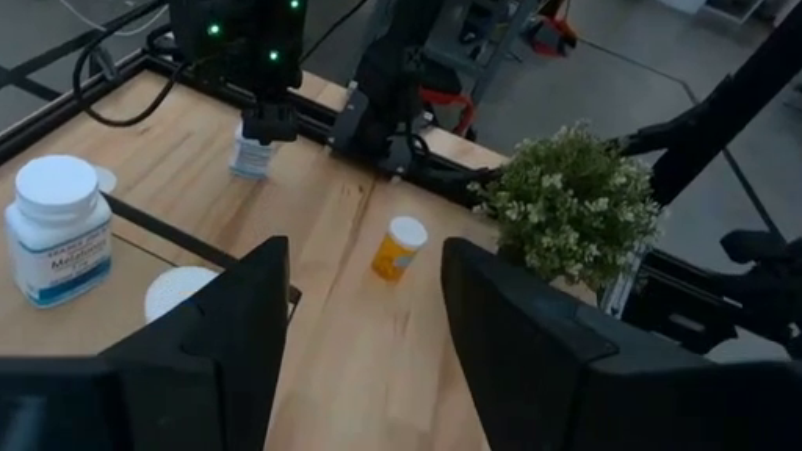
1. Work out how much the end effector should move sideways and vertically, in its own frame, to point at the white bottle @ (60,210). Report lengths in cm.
You'd move 14.6cm to the left and 4.9cm down.
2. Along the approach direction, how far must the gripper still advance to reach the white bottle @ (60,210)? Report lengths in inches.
Looks like 5.5in.
